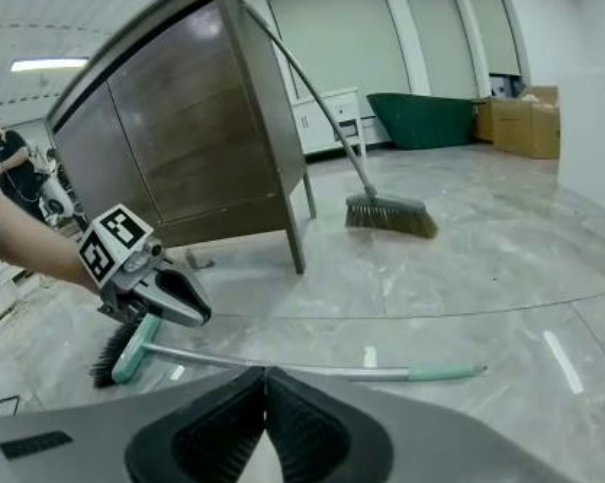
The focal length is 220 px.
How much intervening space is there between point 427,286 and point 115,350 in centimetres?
74.8

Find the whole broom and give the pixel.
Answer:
(298,367)

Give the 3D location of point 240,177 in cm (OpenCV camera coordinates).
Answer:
(-14.3, -15.2, 49.3)

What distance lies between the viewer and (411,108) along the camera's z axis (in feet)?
7.165

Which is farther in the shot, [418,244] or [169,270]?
[418,244]

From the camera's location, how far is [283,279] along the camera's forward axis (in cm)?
58.7

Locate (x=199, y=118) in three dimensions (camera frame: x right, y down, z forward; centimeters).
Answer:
(-22.5, -29.0, 43.6)

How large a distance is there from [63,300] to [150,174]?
1.012m

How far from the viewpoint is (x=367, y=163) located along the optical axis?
209.3cm

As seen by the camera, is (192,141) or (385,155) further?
(385,155)

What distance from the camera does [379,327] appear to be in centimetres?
38.8

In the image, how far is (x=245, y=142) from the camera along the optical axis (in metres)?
0.457

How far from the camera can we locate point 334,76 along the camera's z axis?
2808 mm

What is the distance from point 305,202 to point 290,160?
0.620m

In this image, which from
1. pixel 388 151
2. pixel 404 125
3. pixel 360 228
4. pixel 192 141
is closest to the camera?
pixel 192 141

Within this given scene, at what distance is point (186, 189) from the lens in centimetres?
51.9

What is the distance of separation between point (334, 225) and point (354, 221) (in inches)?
3.42

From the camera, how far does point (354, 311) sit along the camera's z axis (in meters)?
0.437
